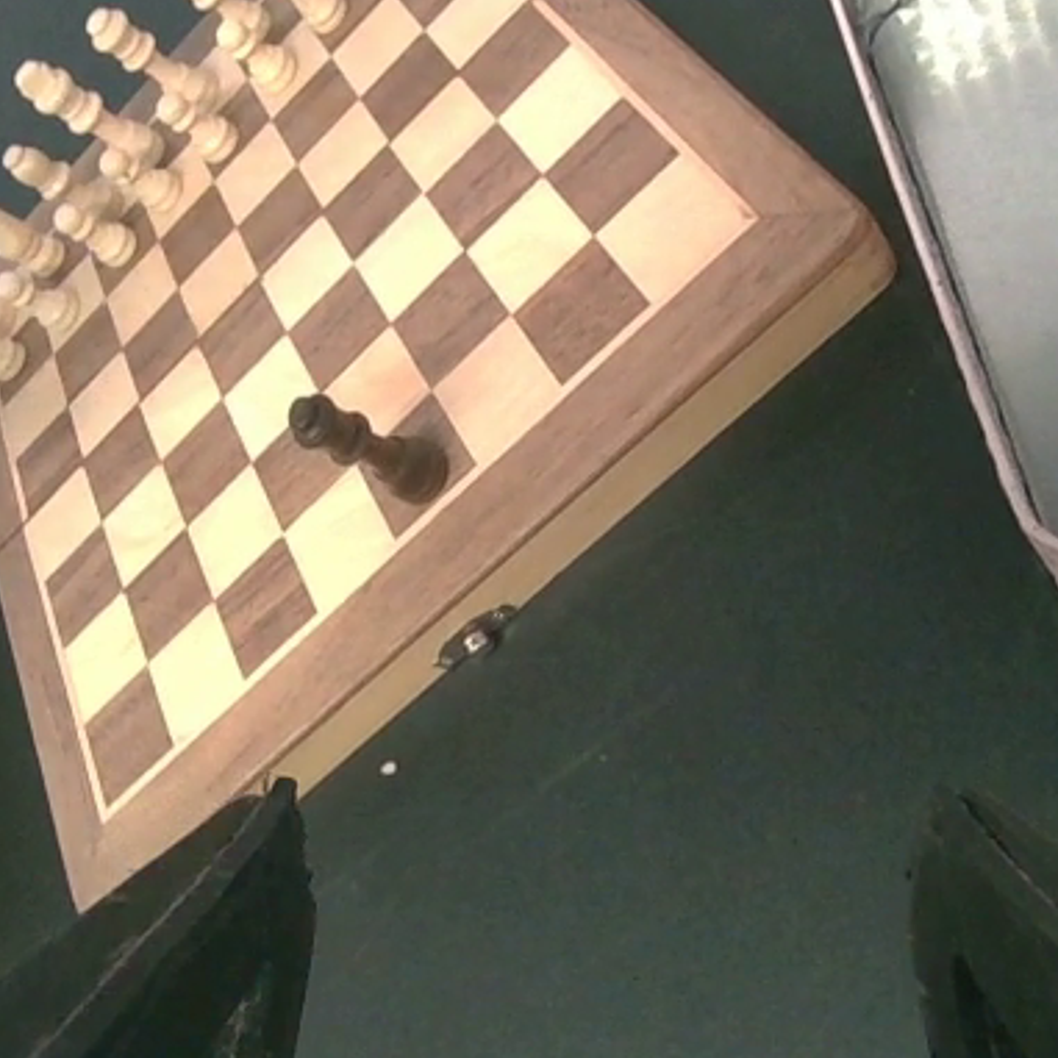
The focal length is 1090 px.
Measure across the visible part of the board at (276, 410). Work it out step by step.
True size ≈ 28.4 cm
Edge pixels: (21, 666), (661, 26)
Size in pixels = √((661 - 21)² + (666 - 26)²) = 905 px
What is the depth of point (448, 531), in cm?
28.1
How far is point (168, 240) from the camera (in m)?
0.389
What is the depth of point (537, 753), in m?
0.275
